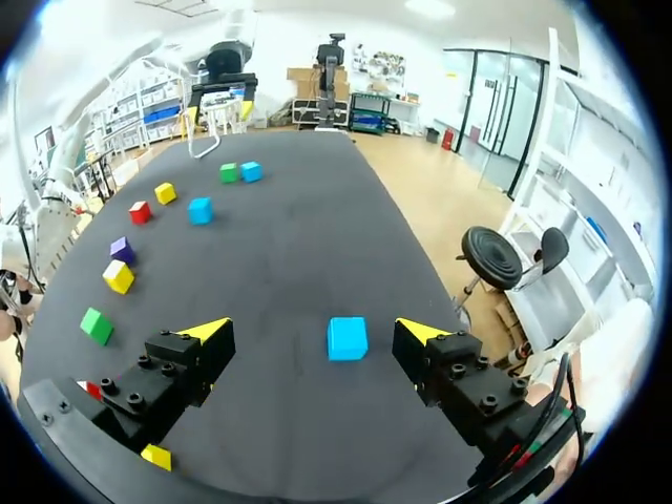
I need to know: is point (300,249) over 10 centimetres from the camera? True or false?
True.
